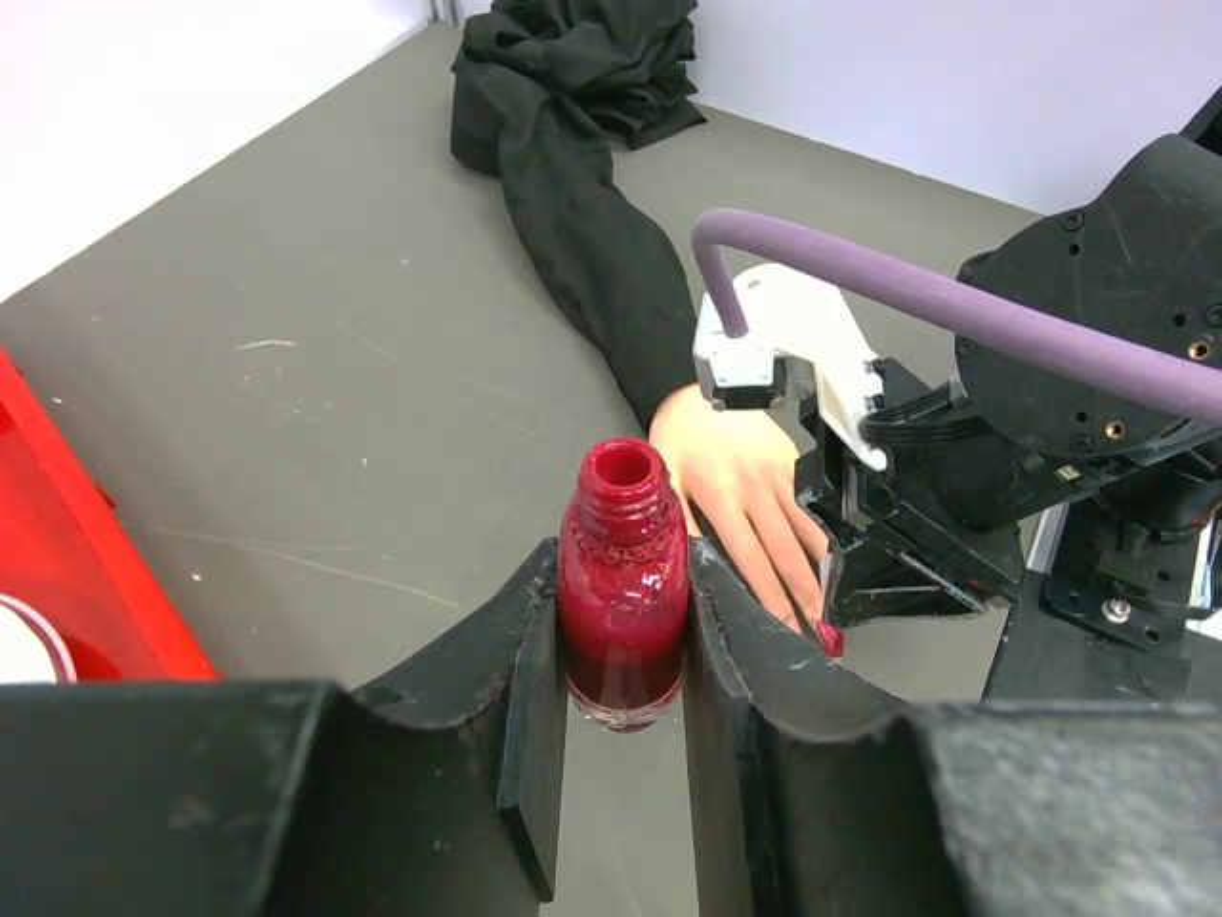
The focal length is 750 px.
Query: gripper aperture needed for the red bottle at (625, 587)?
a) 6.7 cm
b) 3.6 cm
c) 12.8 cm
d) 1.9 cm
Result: d
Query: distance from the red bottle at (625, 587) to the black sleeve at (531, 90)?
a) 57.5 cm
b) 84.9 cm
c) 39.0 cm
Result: a
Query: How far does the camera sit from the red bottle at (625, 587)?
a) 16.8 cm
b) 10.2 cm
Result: b
